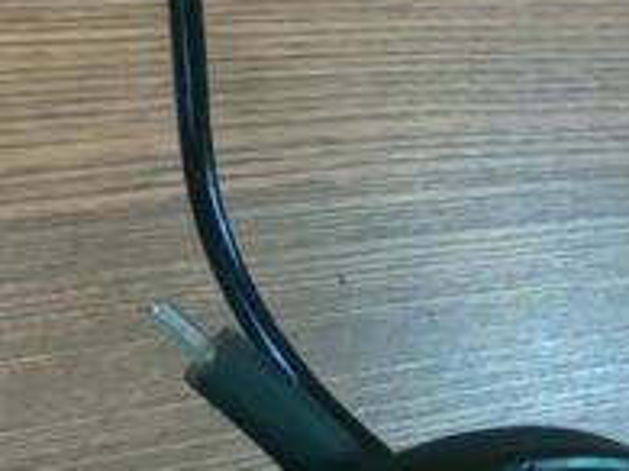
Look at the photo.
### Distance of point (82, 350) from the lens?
8.8 inches

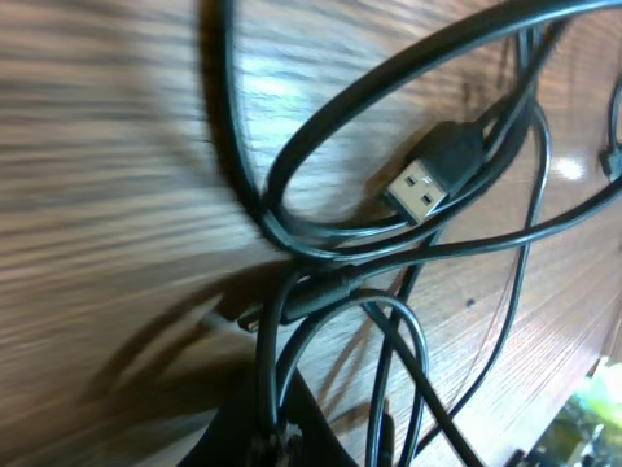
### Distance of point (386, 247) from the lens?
4.3 inches

